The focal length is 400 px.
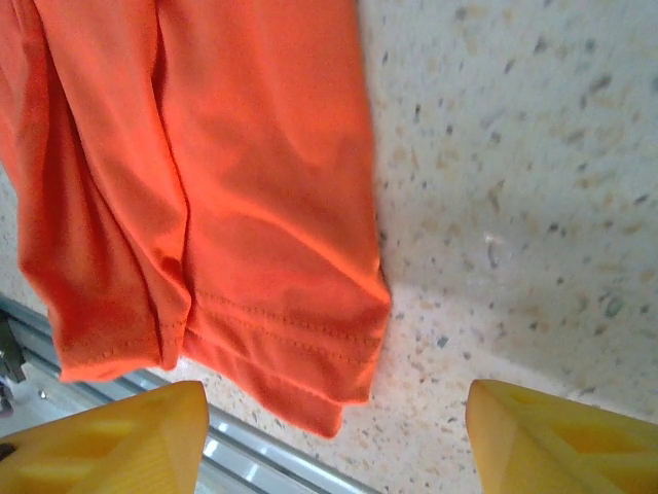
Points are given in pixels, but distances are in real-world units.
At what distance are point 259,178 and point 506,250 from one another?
6.7cm

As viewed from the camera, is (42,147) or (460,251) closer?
(460,251)

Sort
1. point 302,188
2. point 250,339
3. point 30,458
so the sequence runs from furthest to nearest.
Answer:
1. point 250,339
2. point 302,188
3. point 30,458

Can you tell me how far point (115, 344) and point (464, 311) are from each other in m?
0.12

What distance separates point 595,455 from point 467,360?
49 mm

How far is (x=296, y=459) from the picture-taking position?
17.3 cm

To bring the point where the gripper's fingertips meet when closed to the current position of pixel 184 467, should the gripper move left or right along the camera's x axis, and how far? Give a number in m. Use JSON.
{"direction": "left", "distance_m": 0.031}

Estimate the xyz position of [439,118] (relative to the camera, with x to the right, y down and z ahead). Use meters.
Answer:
(0.024, -0.029, 0.088)

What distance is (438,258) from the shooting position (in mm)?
102

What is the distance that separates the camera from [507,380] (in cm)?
10.5

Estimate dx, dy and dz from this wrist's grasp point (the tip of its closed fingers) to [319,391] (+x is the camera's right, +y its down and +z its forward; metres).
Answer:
(-0.005, 0.007, 0.027)

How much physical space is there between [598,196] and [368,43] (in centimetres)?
5.8

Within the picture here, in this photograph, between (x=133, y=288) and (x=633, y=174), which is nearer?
(x=633, y=174)

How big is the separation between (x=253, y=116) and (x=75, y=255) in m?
0.09

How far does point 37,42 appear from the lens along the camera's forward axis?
135mm

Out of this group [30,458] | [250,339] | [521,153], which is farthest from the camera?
[250,339]

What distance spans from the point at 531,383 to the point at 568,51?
7.7 centimetres

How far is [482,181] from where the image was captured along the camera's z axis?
0.291 ft

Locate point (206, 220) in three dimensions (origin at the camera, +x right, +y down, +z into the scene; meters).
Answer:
(-0.041, -0.010, 0.134)

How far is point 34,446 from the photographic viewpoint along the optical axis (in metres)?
0.06

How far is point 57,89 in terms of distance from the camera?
14.1 cm

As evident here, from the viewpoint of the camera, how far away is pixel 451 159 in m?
0.09

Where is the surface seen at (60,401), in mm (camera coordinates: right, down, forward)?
(-205, 114, 302)

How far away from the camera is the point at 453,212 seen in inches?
3.74

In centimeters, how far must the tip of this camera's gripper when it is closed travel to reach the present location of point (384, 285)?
3.4

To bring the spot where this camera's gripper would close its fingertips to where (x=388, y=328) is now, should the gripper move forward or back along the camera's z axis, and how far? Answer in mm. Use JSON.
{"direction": "forward", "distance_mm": 26}
